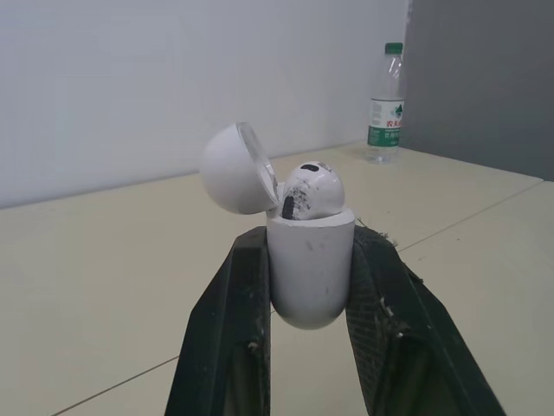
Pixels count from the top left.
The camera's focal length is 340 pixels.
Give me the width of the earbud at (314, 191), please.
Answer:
I'd say 1.3 centimetres.
